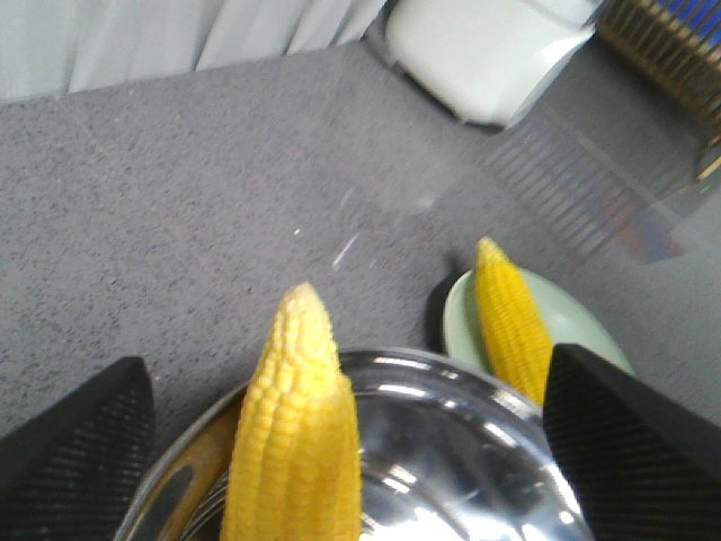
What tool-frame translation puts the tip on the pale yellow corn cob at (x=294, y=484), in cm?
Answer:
left: 1.6, down: 5.8, forward: 3.1
